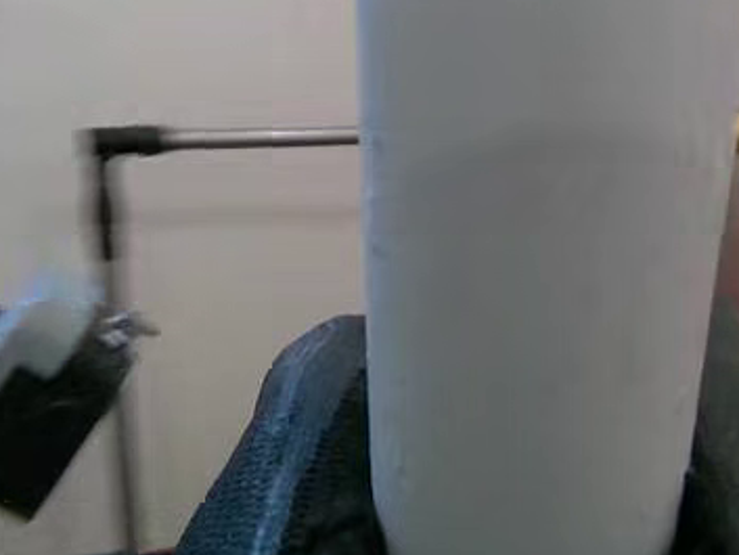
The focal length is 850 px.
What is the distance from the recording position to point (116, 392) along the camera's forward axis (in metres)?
0.172

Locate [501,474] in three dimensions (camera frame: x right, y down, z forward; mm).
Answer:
(9, 13, 60)

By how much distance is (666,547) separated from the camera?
0.065m

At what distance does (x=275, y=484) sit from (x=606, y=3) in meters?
0.042

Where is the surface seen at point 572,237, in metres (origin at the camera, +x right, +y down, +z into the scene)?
(0.014, -0.003, 0.058)

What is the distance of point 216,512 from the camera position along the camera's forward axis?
0.066m

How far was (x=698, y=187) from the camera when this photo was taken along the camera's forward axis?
0.060m

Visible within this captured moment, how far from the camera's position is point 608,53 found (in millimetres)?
55

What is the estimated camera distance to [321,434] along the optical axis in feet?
0.226

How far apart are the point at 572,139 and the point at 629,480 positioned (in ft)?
0.080

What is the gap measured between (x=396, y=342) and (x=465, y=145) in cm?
1.5

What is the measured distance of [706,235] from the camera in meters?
0.061

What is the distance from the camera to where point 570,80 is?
0.056 meters

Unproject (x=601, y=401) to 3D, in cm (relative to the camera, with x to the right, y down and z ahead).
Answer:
(1.6, 0.8, 5.8)

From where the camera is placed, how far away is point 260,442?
0.070m

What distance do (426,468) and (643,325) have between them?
0.73 inches
